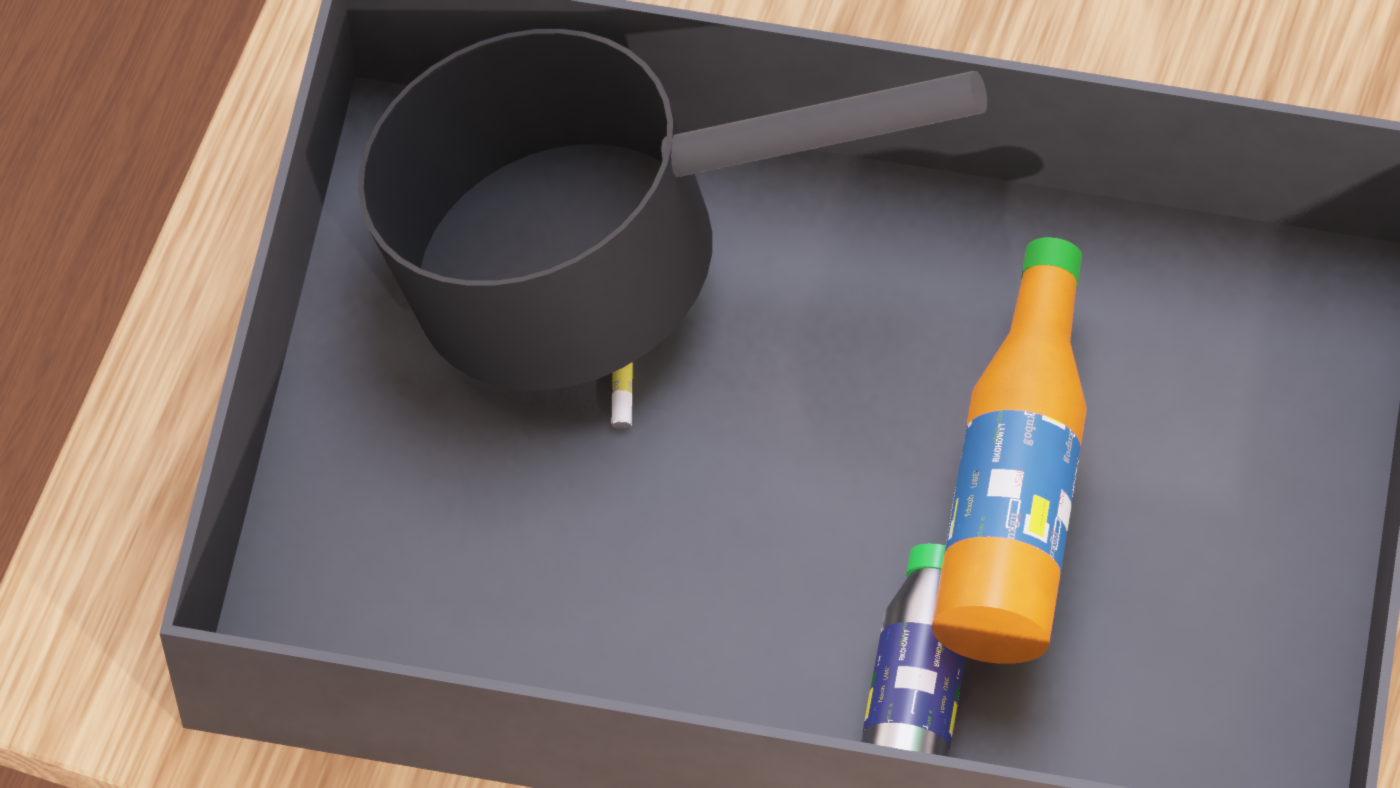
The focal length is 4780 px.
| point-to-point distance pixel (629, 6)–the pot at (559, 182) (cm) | 12 |
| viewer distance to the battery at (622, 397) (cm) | 254 |
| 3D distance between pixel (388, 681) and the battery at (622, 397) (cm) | 25 |
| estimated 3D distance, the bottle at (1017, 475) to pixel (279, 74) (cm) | 50 |
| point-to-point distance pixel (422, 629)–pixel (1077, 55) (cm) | 50 |
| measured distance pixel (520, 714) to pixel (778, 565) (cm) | 20 |
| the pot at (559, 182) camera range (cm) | 259 |
